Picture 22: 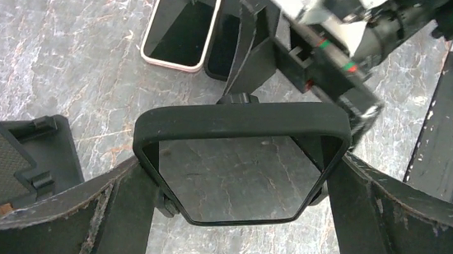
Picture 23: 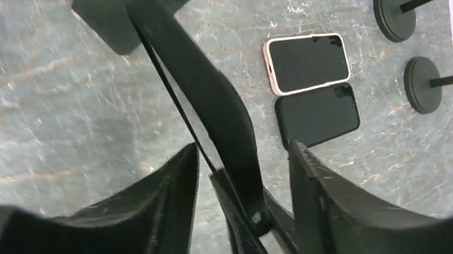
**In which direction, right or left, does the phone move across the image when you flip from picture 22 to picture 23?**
right

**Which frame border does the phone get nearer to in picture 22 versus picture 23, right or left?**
left

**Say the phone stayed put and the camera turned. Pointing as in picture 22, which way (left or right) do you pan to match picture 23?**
left

